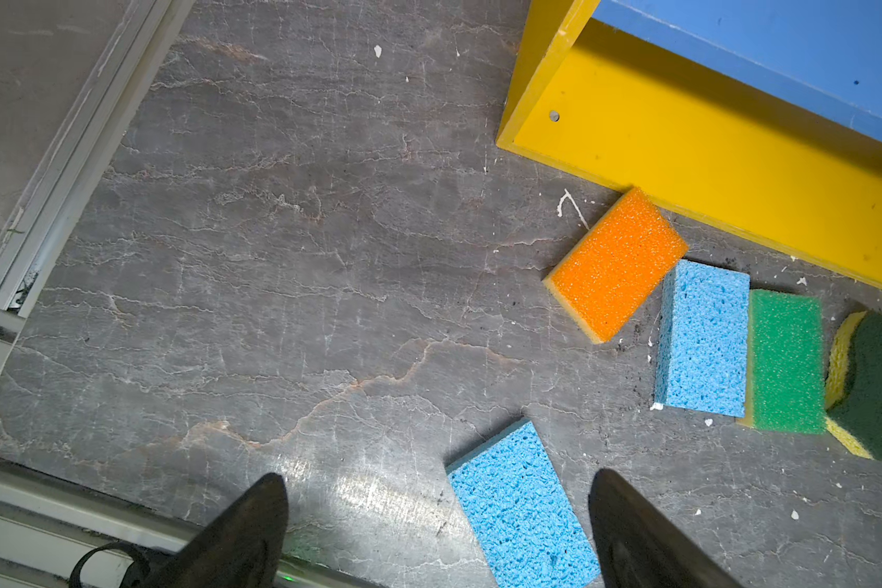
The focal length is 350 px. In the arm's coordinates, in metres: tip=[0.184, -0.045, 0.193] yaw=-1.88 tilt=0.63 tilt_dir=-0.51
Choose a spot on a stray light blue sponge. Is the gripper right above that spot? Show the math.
Stray light blue sponge: at (522, 520)
Spot straight below the gripper: (401, 404)
Gap right in the picture ≈ 0.092 m
Gap up in the picture ≈ -0.080 m
Picture right, in the arm's axes = (cos(yaw), sin(yaw)) = (cos(-1.88), sin(-1.88)) = (-0.304, -0.953)
Picture up, in the arm's axes = (-sin(yaw), cos(yaw)) = (0.953, -0.304)
Move = gap right * picture right + gap up * picture up = 0.092 * (-0.304, -0.953) + (-0.080) * (0.953, -0.304) = (-0.104, -0.063) m
Target = tip + move = (0.184, -0.045) + (-0.104, -0.063) = (0.080, -0.108) m
Distance to move = sqrt((-0.104)^2 + (-0.063)^2) = 0.122 m
Lined up (within 0.02 m)? 0.122 >= 0.02, so no
